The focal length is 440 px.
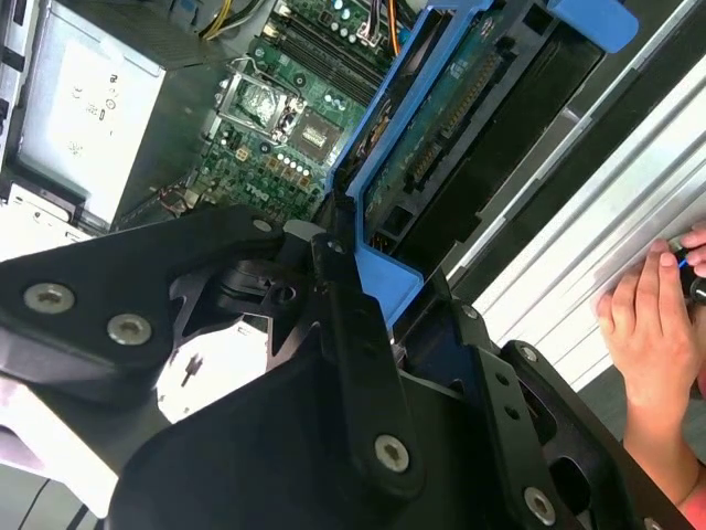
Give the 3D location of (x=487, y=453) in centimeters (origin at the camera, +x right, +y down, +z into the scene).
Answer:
(2.4, 3.3, 7.5)

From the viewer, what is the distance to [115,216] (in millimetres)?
333

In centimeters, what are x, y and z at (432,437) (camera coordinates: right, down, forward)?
(1.5, 3.1, 7.8)

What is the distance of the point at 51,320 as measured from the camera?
0.202ft

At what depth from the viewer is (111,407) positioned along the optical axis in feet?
0.211

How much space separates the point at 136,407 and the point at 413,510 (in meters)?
0.044

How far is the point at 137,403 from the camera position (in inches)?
2.59

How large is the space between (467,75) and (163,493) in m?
0.111

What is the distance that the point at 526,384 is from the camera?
0.361 ft

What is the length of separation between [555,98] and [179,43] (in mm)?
318

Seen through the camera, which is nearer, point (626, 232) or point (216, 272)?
point (216, 272)

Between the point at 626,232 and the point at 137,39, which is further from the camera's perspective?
the point at 626,232

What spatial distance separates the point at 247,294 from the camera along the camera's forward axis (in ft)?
0.344

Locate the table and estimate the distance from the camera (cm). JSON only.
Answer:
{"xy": [619, 166], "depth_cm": 42.9}

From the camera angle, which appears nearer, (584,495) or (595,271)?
(584,495)

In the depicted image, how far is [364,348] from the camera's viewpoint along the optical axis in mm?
79

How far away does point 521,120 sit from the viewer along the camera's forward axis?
0.112 meters

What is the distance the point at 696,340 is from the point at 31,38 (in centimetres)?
63.4
